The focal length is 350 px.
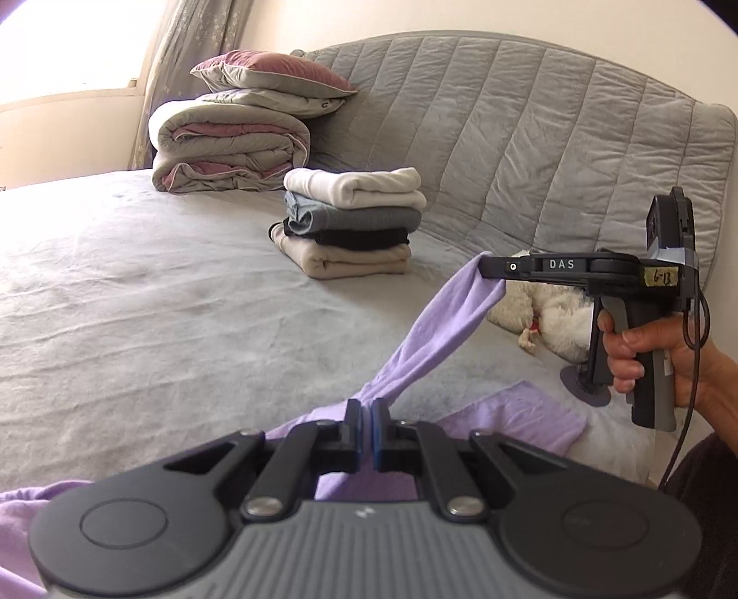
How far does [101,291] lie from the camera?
13.29 inches

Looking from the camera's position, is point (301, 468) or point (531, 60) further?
point (531, 60)

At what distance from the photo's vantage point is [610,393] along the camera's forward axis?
39.7cm

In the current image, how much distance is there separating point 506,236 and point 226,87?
3.762 feet

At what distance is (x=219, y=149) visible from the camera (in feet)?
2.799

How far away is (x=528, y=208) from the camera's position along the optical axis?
0.669 metres

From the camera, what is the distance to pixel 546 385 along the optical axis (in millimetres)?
373

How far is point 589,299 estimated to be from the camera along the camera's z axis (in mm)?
467

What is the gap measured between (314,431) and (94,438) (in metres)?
0.199

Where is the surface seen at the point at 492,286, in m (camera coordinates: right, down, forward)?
(0.113, -0.033, 0.287)

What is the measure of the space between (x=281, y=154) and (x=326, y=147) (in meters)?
0.185

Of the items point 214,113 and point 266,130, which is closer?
point 214,113

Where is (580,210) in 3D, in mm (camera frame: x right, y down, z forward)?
(448, -236, 588)

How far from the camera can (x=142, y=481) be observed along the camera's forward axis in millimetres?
61

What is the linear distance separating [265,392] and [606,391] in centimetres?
44.8

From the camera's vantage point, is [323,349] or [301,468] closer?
[301,468]

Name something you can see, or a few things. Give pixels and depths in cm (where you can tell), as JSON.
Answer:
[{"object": "lilac garment", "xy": [443, 332]}, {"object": "quilted grey headboard", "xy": [531, 129], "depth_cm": 65.2}, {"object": "bed", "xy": [139, 300], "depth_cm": 34.3}, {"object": "white plush toy", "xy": [544, 314], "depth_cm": 49.5}]

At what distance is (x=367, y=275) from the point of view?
1.818 feet
